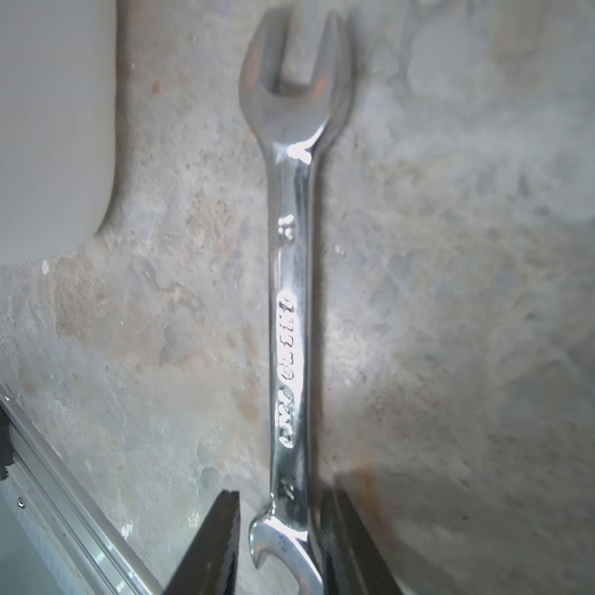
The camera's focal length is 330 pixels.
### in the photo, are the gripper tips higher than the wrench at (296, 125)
no

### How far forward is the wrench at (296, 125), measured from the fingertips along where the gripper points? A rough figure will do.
2 centimeters

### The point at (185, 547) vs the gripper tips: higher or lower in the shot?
lower

